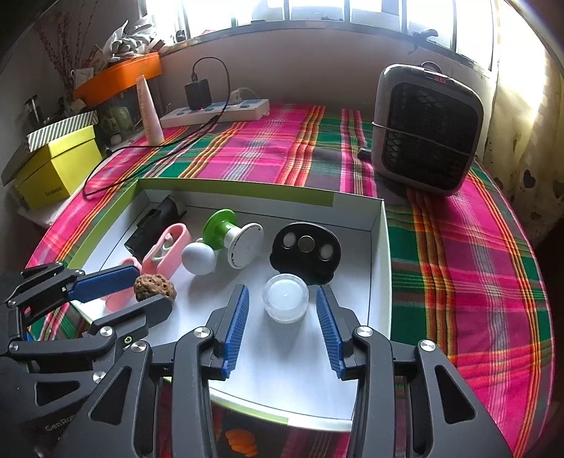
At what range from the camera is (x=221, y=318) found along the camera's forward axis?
0.293ft

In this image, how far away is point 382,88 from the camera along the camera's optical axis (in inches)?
6.08

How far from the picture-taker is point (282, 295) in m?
0.121

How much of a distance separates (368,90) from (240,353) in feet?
1.778

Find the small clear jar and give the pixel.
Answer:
[285,298]

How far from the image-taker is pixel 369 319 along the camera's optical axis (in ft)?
0.397

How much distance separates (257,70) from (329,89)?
0.180 meters

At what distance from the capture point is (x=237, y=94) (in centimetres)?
37.4

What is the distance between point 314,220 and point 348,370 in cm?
12.6

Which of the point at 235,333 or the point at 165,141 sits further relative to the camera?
the point at 165,141

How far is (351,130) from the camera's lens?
0.318 meters

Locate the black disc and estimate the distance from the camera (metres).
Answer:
(306, 252), 0.134 metres

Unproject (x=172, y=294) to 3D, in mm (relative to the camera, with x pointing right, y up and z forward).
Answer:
(-72, -39, 128)

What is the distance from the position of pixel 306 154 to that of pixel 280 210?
0.385 feet

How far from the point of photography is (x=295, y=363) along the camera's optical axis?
11.0 cm

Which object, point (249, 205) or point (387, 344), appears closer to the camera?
point (387, 344)

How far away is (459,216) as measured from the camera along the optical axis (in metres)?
0.179

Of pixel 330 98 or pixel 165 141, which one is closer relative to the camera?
pixel 165 141

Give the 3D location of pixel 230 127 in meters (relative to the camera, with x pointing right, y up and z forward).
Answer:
(-0.089, 0.194, 0.345)
